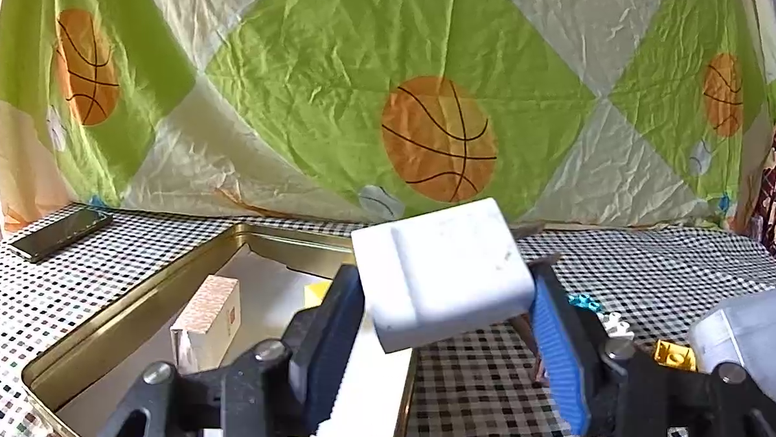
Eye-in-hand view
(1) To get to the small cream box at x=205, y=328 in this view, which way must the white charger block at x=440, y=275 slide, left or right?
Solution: left
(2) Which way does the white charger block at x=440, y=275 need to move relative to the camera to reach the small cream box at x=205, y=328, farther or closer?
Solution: farther
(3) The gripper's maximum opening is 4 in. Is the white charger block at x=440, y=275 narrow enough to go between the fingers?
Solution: yes
